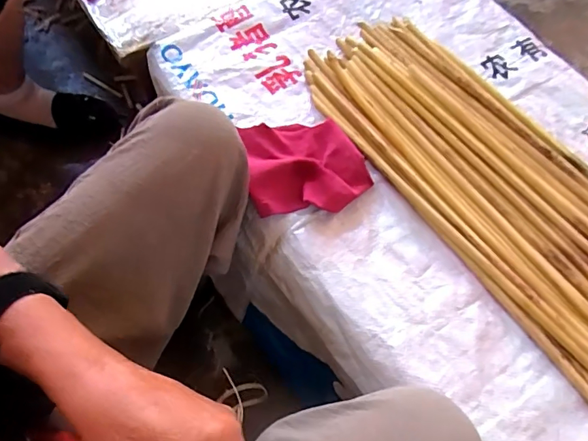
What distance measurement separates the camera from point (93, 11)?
68.4 cm

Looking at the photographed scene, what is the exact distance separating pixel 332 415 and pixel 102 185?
271 mm

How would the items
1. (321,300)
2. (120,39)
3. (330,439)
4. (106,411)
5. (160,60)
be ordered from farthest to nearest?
(120,39) → (160,60) → (321,300) → (330,439) → (106,411)

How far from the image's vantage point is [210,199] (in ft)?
1.368

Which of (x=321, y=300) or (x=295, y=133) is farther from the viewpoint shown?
(x=295, y=133)

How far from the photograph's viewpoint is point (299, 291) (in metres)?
0.481

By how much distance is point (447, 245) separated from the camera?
498 millimetres

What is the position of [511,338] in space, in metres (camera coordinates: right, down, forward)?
(0.211, 0.117, 0.460)

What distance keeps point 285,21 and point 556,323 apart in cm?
48.1

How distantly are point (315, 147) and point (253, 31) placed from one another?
7.84 inches

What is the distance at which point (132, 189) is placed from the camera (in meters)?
0.387

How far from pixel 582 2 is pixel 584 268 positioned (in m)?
0.901

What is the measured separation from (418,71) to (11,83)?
25.67 inches

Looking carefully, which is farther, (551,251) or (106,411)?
(551,251)

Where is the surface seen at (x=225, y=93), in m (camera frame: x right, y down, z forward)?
(-0.085, -0.152, 0.571)

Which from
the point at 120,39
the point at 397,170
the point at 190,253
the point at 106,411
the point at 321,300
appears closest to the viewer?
the point at 106,411

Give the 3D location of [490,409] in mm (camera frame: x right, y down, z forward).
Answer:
(175, 171, 418)

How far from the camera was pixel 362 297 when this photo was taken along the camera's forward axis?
0.462m

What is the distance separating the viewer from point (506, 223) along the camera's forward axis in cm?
50.3

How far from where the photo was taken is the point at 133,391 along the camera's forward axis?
9.11 inches

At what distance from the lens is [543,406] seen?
429mm

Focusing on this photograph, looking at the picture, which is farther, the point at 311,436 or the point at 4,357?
the point at 311,436

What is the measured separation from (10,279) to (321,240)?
1.000 feet
